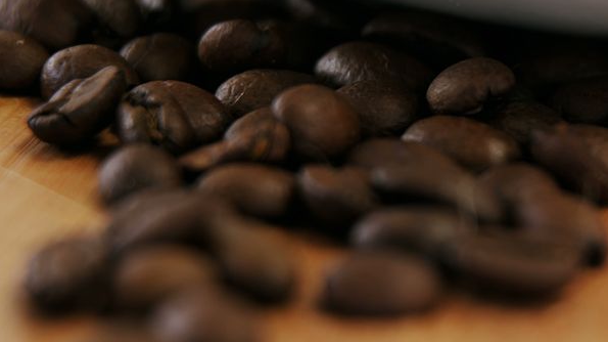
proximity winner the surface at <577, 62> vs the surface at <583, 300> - the surface at <583, 300>
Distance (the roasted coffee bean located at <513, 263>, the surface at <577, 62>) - 40 millimeters
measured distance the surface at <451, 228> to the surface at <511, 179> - 10 millimeters
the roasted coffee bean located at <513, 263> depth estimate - 155 millimeters
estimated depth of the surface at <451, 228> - 159 millimeters
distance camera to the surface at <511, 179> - 166 millimeters
